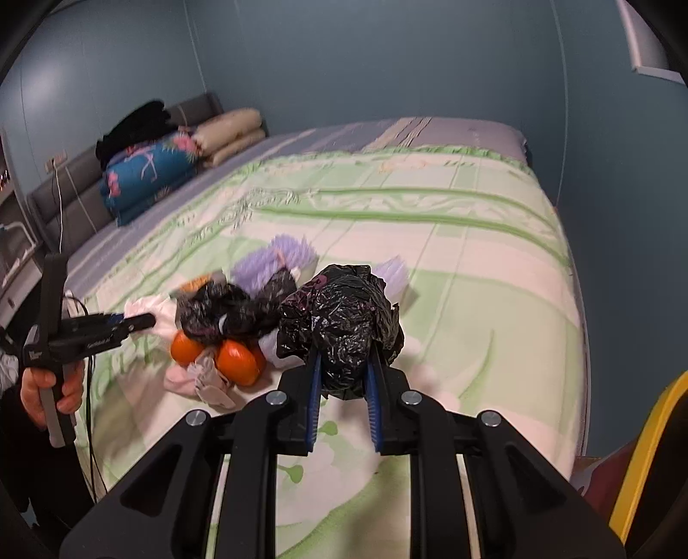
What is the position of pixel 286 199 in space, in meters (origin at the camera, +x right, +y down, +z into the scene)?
(-0.122, -0.177, 0.543)

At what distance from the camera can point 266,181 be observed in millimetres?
691

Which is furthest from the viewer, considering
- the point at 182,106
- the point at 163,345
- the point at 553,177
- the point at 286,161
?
the point at 182,106

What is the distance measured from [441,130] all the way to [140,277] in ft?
3.825

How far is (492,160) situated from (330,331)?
21.64 inches

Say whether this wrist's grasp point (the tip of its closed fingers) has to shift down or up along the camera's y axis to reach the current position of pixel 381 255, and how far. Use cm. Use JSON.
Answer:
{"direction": "up", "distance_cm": 6.8}

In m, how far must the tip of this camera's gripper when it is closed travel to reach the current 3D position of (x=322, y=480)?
0.100

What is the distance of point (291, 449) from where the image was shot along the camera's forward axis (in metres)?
0.064

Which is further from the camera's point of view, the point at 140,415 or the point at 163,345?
the point at 163,345

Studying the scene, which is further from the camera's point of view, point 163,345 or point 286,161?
point 286,161

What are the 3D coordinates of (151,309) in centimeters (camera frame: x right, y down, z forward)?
(-23.6, 3.4, 26.2)

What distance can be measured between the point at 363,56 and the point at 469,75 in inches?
24.49

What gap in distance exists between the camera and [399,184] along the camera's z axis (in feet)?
1.457

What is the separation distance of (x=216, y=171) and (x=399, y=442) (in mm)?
1618

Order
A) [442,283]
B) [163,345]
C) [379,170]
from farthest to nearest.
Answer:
[379,170] > [163,345] > [442,283]

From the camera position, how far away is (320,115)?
1.563 m

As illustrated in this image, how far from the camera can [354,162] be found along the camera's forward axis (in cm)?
60.8

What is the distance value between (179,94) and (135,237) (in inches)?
67.98

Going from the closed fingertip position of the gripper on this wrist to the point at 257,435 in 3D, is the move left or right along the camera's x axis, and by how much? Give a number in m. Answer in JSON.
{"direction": "left", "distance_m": 0.024}

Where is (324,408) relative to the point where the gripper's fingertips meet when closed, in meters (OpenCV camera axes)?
(-0.016, 0.061, 0.058)

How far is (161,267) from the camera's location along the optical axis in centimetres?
47.9

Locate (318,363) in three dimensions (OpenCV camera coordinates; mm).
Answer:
(-10, 33, 103)

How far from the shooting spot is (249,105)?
1.722 meters

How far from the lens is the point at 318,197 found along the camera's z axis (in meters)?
0.506

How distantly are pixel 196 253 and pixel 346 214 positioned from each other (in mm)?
309

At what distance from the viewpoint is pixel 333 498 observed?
0.129 metres
